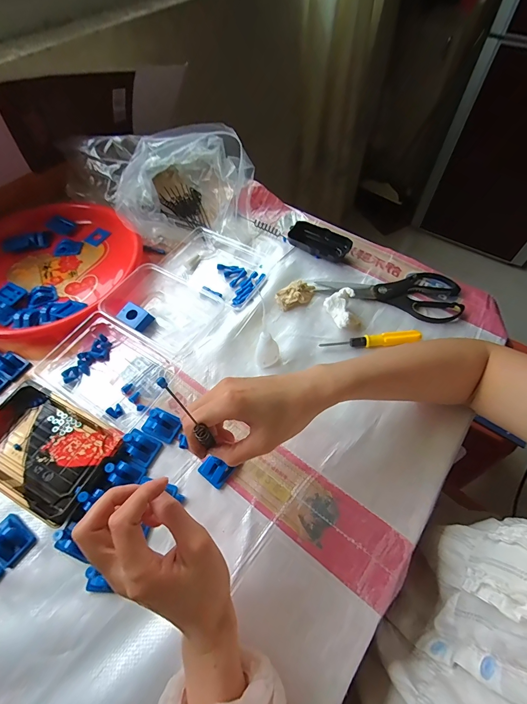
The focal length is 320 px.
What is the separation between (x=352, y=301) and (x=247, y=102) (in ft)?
4.190

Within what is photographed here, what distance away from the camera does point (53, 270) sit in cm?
57.0

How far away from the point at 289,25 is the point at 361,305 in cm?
115.7

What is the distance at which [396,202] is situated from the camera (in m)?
1.852

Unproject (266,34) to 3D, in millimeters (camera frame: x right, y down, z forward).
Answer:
(11, -1101, 1127)

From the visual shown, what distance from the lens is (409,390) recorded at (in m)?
0.369

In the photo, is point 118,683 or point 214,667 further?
point 118,683

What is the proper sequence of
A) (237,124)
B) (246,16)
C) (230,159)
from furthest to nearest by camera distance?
(237,124) > (246,16) > (230,159)

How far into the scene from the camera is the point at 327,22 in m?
1.026

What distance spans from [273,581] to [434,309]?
0.434m

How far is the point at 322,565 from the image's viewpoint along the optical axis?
334 millimetres

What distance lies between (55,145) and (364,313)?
633 millimetres

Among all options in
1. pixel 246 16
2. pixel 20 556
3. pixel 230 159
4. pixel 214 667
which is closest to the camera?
pixel 214 667

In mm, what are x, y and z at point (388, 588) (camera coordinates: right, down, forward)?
(125, 236, 325)

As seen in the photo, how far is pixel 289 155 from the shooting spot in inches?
59.01

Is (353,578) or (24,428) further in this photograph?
(24,428)

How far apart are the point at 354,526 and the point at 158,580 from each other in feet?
0.707

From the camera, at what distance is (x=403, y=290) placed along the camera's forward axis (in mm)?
523

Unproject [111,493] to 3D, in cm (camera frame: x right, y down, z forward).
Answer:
(-11.5, 10.7, 24.6)

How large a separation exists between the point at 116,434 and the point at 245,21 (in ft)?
4.662

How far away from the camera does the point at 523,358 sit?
1.181 feet

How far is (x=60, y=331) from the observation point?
487mm

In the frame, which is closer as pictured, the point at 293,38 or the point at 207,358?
the point at 207,358
